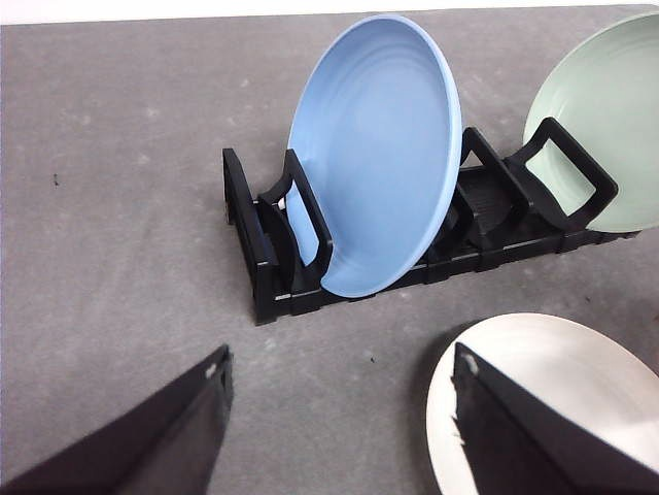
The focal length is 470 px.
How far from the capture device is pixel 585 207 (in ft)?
1.466

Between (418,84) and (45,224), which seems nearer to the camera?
(418,84)

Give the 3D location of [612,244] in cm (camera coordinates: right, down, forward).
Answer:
(27.7, -0.2, 48.4)

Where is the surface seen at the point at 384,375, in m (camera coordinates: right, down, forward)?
(0.032, 0.099, 0.360)

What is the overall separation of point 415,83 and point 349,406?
0.235 metres

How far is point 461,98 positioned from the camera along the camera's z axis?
1.991 ft

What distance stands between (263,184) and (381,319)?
0.185 meters

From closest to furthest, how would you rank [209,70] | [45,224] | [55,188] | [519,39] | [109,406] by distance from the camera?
1. [109,406]
2. [45,224]
3. [55,188]
4. [209,70]
5. [519,39]

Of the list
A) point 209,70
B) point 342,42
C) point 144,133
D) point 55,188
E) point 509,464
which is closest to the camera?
point 509,464

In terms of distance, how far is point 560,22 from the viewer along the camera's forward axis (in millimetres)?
791

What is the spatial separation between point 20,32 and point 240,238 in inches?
16.83

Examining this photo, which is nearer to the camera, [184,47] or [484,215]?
[484,215]

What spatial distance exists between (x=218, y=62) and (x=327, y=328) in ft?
1.289

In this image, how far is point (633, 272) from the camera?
0.463 metres

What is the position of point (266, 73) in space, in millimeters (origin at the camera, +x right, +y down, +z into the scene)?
(-97, -217, 590)

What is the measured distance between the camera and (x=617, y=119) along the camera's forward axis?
18.12 inches

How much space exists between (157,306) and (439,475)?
240mm

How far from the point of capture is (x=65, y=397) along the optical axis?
0.317 metres

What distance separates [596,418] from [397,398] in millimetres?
153

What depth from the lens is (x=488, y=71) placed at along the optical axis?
65.5 centimetres

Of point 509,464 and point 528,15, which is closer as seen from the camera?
point 509,464

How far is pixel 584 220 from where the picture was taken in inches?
17.57

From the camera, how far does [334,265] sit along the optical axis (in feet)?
1.247
